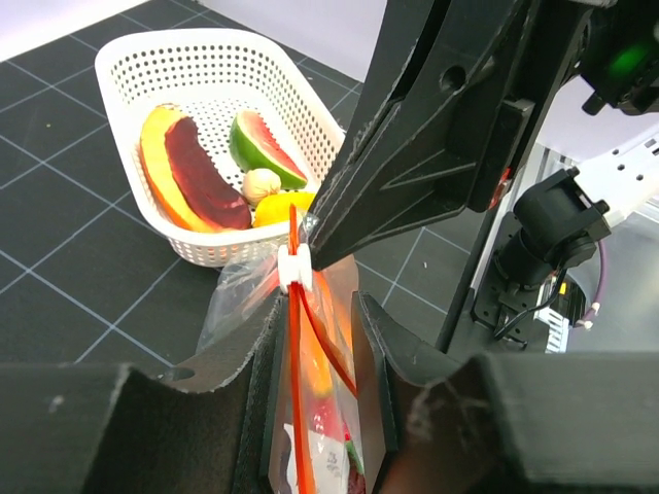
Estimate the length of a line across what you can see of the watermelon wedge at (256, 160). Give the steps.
Actual size ≈ 5.6 cm
Edge pixels: (243, 170), (277, 145)
Apparent size = √((277 − 243)² + (170 − 145)²) = 42 px
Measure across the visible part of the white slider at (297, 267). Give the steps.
Actual size ≈ 1.2 cm
Edge pixels: (278, 270), (311, 266)
Apparent size = √((311 − 278)² + (270 − 266)²) = 33 px
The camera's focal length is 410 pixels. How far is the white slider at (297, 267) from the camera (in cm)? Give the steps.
Distance = focal length × actual size / apparent size = 410 × 1.2 / 33 = 14.9 cm
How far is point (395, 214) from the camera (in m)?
0.168
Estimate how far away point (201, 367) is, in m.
0.079
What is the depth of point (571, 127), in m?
0.669
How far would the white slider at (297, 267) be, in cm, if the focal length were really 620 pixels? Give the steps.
Distance = focal length × actual size / apparent size = 620 × 1.2 / 33 = 22.5 cm
